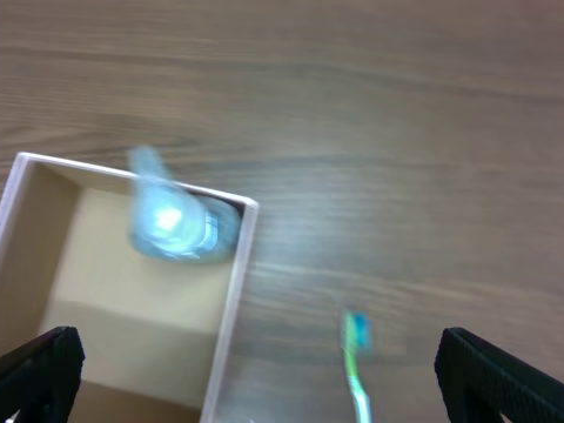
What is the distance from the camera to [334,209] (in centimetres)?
38.9

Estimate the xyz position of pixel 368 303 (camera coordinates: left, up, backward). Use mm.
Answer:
(-82, -89, -374)

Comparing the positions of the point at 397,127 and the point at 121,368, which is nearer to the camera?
the point at 121,368

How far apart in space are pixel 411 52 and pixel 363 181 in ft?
0.517

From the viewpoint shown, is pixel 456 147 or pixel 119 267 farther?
pixel 456 147

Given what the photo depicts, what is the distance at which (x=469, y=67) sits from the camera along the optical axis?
42.4 cm

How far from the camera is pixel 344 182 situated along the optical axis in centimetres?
39.4

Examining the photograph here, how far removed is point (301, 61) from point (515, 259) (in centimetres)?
29.6

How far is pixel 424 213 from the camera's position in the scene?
39.3 centimetres

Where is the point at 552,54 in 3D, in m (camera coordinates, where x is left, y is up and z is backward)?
(-0.292, 0.170, -0.431)

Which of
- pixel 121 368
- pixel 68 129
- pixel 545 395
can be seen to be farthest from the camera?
pixel 68 129

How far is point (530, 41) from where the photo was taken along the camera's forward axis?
17.06 inches

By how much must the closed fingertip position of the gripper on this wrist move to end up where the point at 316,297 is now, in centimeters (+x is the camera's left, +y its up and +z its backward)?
(-4.0, -4.9, -27.8)

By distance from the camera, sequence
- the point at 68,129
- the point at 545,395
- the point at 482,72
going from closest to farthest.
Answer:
the point at 545,395, the point at 68,129, the point at 482,72

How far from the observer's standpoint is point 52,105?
1.294 feet

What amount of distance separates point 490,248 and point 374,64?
225 mm

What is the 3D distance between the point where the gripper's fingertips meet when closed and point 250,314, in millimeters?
280

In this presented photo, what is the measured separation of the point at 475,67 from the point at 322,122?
0.178 metres

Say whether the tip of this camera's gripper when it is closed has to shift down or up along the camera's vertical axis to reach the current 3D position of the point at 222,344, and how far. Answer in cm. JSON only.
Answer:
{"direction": "down", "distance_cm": 5.9}

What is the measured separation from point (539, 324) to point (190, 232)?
1.127ft

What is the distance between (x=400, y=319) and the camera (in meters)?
0.373

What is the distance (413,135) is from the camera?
407 mm

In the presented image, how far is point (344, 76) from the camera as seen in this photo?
1.364 feet

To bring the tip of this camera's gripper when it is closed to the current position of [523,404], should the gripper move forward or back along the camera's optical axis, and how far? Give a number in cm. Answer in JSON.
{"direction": "back", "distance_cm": 2.6}

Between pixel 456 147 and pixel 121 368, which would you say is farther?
pixel 456 147

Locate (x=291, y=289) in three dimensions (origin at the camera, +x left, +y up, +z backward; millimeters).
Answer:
(-9, -76, -373)

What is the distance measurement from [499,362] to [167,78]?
40.9 centimetres
